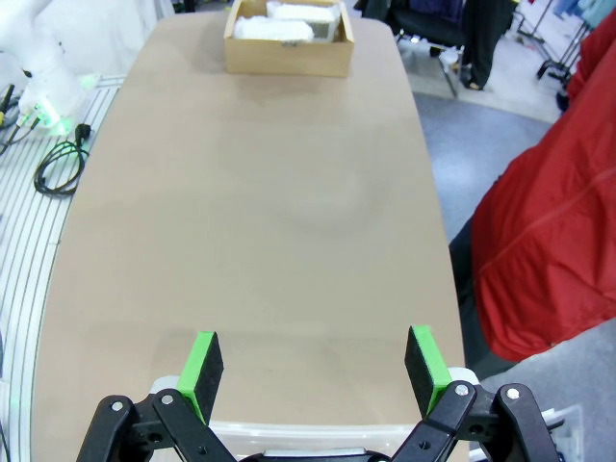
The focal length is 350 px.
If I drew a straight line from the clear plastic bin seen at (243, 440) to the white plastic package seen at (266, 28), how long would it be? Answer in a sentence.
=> They're about 66.3cm apart.
